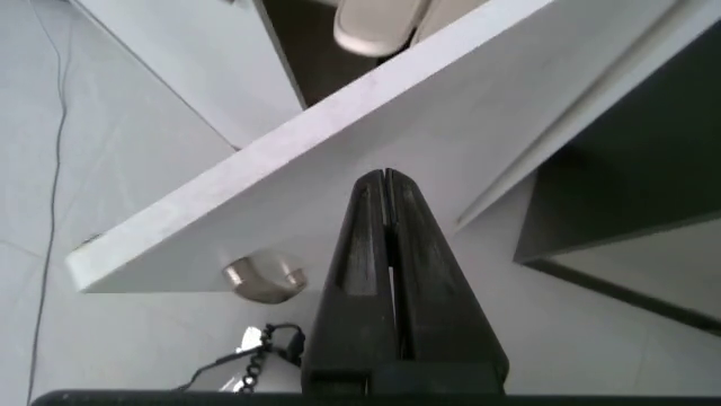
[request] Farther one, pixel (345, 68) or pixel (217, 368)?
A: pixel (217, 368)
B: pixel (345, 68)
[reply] A: pixel (217, 368)
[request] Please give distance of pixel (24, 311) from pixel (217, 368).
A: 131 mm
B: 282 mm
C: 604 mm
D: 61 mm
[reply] C: 604 mm
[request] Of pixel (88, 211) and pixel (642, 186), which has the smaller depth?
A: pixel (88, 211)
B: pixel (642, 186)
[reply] B: pixel (642, 186)
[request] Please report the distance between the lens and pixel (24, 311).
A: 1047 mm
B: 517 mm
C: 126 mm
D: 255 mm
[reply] A: 1047 mm
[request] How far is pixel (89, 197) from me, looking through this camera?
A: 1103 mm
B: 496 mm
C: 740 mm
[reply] A: 1103 mm
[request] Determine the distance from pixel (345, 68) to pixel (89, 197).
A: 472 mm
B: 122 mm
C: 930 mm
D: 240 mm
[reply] C: 930 mm
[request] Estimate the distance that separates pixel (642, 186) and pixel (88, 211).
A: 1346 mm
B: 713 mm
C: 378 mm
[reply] A: 1346 mm
